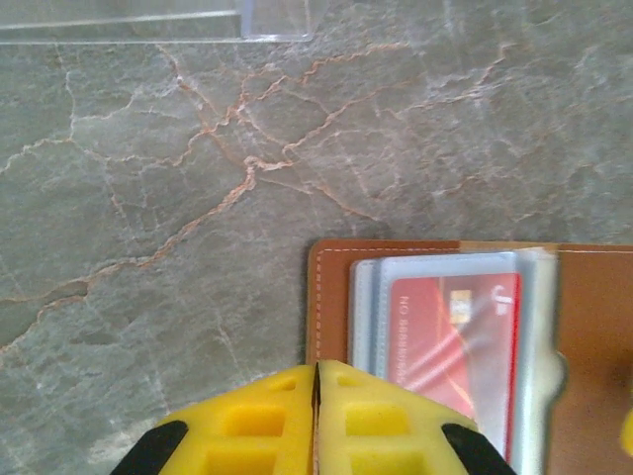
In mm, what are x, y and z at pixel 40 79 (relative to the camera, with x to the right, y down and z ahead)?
(-66, -39, 94)

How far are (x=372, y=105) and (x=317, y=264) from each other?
0.180 feet

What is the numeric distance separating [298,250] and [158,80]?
0.061m

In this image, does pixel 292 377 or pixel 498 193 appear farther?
pixel 498 193

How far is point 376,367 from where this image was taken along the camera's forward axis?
0.390 feet

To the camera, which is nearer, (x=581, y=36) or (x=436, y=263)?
(x=436, y=263)

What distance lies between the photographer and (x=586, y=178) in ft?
0.543

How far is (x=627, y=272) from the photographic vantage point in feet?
0.520

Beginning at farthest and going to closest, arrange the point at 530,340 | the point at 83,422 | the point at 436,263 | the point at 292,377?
the point at 530,340 → the point at 436,263 → the point at 83,422 → the point at 292,377

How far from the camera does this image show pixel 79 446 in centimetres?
10.3

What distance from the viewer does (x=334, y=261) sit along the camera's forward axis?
4.71 inches

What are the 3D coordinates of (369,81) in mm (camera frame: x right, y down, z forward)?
(19, -51, 125)

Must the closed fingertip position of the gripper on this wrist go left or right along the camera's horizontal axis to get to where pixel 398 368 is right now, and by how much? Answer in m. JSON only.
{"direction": "right", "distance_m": 0.026}

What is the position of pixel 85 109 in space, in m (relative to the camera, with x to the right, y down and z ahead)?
(-0.057, -0.033, 0.098)

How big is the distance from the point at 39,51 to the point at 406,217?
0.113 meters

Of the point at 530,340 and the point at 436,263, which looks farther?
the point at 530,340

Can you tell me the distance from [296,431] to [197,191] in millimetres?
71

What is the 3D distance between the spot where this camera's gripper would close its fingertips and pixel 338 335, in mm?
27

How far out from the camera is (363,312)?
117 mm

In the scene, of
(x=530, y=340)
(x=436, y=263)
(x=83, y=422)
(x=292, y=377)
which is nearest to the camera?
(x=292, y=377)

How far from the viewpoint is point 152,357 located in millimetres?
108

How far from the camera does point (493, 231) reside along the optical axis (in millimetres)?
149

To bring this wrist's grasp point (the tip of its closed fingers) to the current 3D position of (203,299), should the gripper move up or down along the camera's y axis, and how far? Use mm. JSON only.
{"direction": "up", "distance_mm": 17}

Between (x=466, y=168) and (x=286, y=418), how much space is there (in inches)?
4.42

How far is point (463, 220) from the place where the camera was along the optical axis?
14.3cm

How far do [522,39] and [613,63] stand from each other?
0.174ft

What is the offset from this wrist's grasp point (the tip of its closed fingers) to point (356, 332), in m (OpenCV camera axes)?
(0.012, -0.006, 0.024)
